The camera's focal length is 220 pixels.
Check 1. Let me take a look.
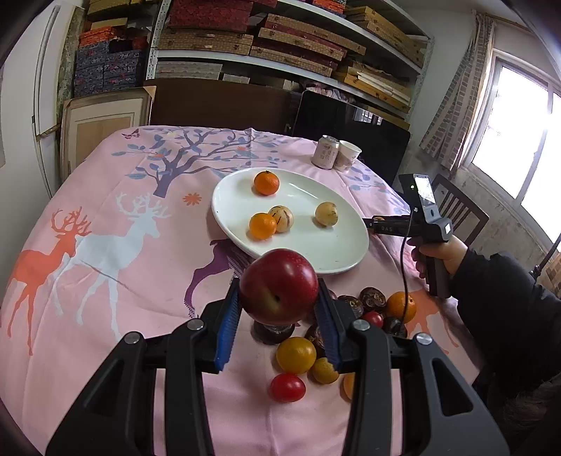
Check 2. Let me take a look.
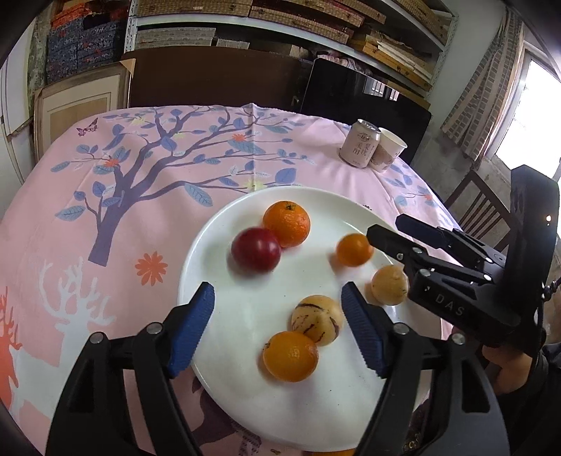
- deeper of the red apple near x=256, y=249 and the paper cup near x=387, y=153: The paper cup
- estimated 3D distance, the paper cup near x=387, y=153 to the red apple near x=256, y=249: 38 cm
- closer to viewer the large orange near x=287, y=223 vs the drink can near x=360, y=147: The large orange
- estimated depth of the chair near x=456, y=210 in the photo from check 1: 76 cm
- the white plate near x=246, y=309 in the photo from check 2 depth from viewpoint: 16 cm
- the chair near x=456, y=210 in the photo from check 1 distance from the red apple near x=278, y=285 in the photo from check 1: 108 cm
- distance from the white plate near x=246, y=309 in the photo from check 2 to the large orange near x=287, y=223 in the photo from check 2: 8 cm
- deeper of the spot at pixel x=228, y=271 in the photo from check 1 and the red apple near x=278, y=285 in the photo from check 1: The spot at pixel x=228, y=271 in the photo from check 1
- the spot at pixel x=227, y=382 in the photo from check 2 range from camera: 11 cm
